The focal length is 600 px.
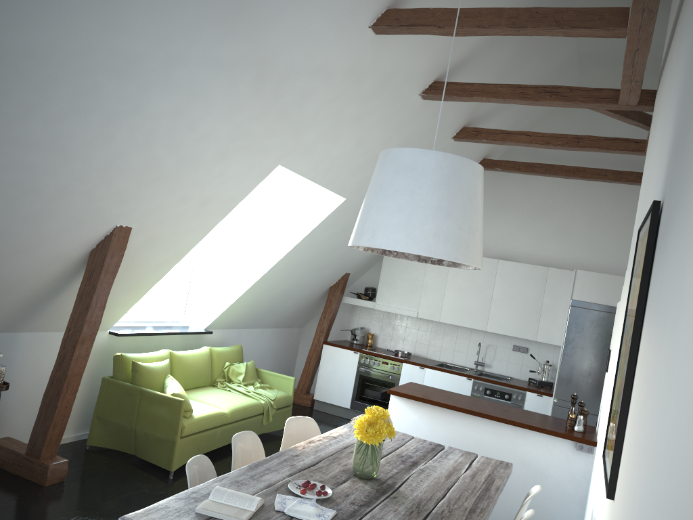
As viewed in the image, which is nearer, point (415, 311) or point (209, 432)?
point (209, 432)

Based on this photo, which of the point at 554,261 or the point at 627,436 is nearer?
the point at 627,436

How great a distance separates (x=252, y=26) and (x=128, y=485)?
3328 millimetres

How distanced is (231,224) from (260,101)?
9.10 ft

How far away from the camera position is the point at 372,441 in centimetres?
303

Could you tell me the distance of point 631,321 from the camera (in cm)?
256

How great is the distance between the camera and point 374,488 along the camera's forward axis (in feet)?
9.78

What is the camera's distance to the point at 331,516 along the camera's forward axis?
2.52 meters

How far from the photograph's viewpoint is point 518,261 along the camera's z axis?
7.84 m

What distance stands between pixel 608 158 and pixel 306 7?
5.32 metres

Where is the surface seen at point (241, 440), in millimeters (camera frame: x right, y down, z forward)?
(-601, 1031, 3429)

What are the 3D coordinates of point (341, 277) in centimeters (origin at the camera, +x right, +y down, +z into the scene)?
(-7, 23, 809)

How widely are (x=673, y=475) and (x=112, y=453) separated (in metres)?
4.80

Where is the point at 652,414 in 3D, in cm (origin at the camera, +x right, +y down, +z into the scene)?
(82, 41, 161)

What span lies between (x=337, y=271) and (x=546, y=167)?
292 centimetres

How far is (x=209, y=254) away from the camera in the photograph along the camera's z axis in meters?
6.69

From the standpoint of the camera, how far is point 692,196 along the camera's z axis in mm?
1551

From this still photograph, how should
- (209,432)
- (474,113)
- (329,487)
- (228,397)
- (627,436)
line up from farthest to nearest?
(474,113), (228,397), (209,432), (329,487), (627,436)

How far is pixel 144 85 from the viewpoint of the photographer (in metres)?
3.30

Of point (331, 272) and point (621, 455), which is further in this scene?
point (331, 272)

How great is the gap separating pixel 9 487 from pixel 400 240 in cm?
324

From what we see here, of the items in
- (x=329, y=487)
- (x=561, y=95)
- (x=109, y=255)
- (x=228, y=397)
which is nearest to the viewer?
(x=329, y=487)

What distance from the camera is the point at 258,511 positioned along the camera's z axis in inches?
96.5
